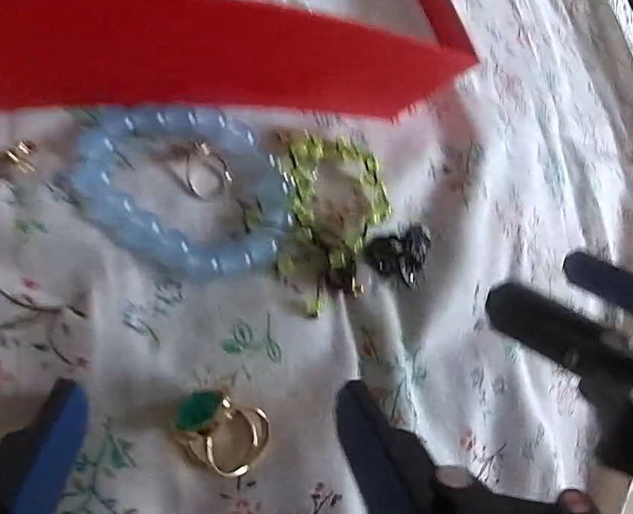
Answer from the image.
- Please tell me the depth of the black clip located at (401, 252) as seen from the camera.
A. 181mm B. 372mm
- A
- Compute the depth of the point at (25, 460) in camera coordinates.
A. 65mm B. 32mm C. 133mm
- A
- What's the z-distance of the point at (227, 503) from the camera?
A. 75mm B. 129mm
- B
- I need to know if the point at (32, 501) is closer than 26mm to the camera.
A. Yes B. No
- B
- Tell me if the point at (111, 421) is farther away than the point at (501, 269).
A. Yes B. No
- B
